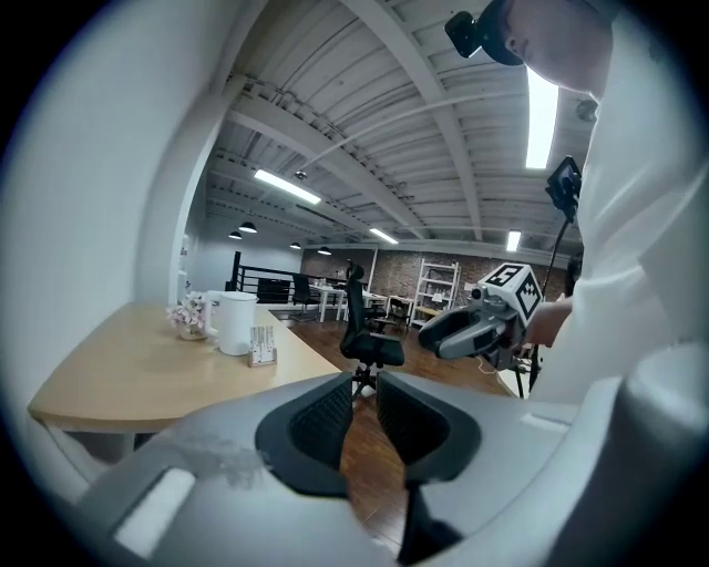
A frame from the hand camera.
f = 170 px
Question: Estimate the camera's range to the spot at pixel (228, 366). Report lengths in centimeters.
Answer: 43.3 centimeters

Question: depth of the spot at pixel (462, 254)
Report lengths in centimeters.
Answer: 387.9 centimeters

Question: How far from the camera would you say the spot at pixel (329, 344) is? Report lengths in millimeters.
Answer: 2450 millimeters

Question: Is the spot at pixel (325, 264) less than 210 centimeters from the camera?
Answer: no

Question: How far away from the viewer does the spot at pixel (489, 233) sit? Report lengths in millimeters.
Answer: 3239 millimeters

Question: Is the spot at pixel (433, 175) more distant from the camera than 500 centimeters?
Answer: no

